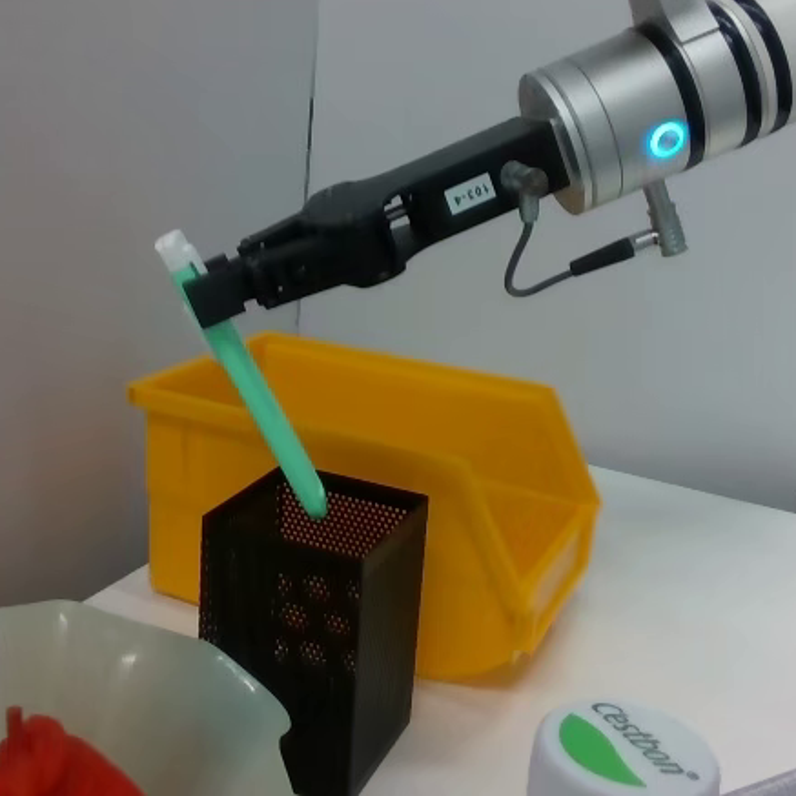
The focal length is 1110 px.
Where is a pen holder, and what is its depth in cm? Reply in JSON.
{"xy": [308, 600], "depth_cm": 42.0}
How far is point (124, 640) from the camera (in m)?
0.454
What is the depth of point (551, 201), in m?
0.819
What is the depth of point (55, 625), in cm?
45.9
